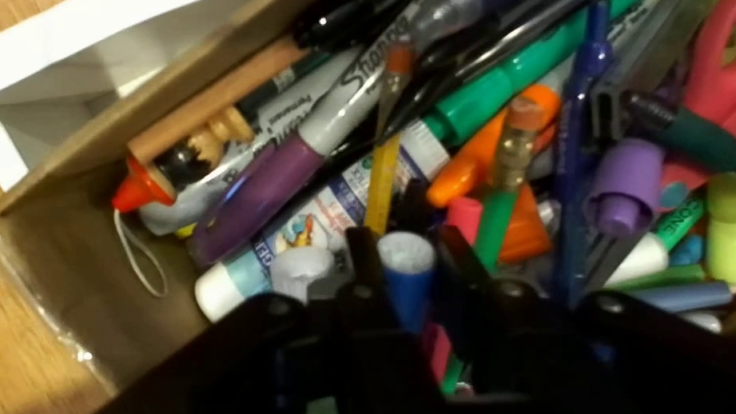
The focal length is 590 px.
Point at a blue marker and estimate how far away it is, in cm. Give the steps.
Pixel: (409, 292)
Edges: (401, 231), (424, 328)
Span in pixels = √((424 − 401)² + (328 − 231)²) = 100 px
Physical span ≈ 2.7 cm
Depth = focal length × physical span / span in pixels = 590 × 2.7 / 100 = 15.9 cm
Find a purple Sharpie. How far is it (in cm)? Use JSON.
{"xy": [261, 200], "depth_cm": 17.3}
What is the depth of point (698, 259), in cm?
22.0
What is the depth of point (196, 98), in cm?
15.0
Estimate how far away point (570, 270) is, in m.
0.19
